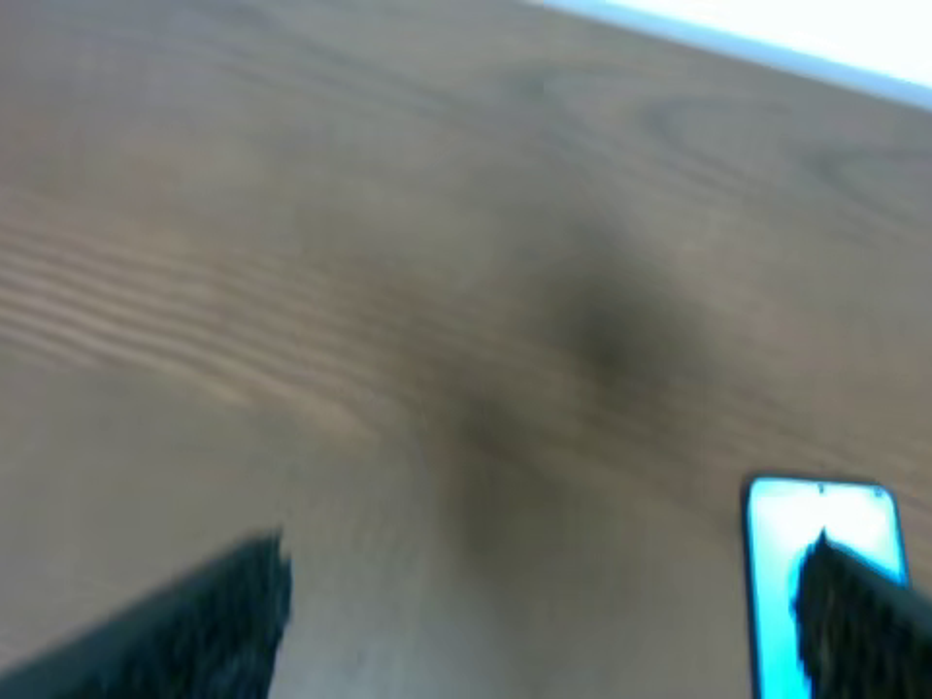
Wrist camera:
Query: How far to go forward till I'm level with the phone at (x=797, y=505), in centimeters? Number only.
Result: 17.3
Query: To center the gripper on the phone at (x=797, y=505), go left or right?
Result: right
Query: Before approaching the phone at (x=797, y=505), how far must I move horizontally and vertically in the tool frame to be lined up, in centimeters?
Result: right: 12.3; down: 13.2
